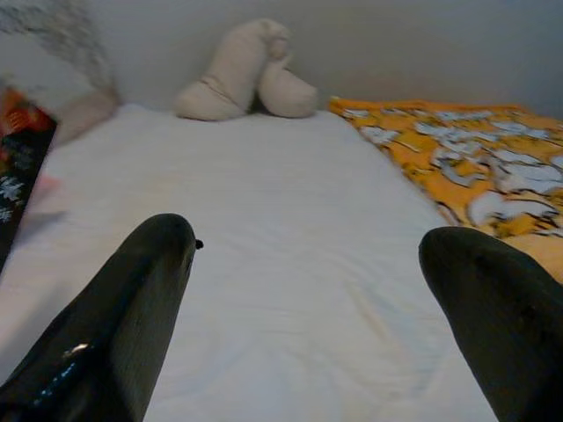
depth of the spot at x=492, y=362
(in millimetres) 75 millimetres
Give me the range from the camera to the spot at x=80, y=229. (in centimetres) 51.5 centimetres
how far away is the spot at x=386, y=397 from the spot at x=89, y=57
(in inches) 48.5 inches
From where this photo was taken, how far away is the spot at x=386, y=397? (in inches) 11.7 inches
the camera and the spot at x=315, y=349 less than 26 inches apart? yes
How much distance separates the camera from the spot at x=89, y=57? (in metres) 1.108 metres
